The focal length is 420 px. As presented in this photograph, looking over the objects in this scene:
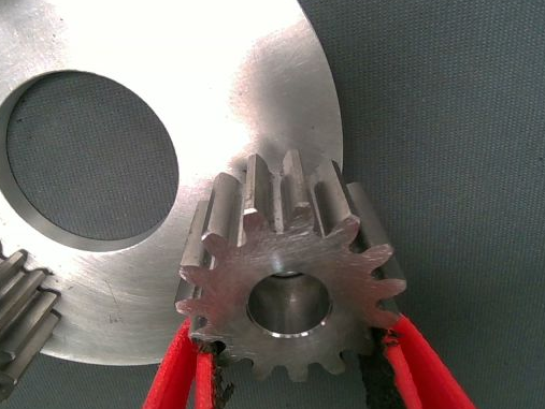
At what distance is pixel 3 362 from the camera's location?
0.100m

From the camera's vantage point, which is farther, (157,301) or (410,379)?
(157,301)

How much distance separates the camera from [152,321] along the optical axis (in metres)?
0.127

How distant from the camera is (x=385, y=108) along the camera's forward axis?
0.112 metres

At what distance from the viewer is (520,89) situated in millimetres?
112

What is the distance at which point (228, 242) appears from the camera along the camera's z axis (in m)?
0.068

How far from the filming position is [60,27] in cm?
9.5

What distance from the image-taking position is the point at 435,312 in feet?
0.454

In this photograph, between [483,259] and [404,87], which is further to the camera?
[483,259]

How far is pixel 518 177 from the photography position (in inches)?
4.79

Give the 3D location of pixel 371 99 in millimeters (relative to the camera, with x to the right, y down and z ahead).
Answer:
(26, -28, 111)

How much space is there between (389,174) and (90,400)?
0.133 metres

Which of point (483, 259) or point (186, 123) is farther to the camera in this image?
point (483, 259)

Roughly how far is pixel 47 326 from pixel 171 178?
5.8 cm

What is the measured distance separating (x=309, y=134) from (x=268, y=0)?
33 millimetres

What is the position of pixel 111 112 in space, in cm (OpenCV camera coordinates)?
(-4.3, -2.5, 10.9)

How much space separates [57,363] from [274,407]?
0.263ft

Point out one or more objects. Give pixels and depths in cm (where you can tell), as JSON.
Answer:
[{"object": "silver disc", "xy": [229, 81], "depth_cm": 10.1}, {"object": "planetary gear", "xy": [284, 278]}]
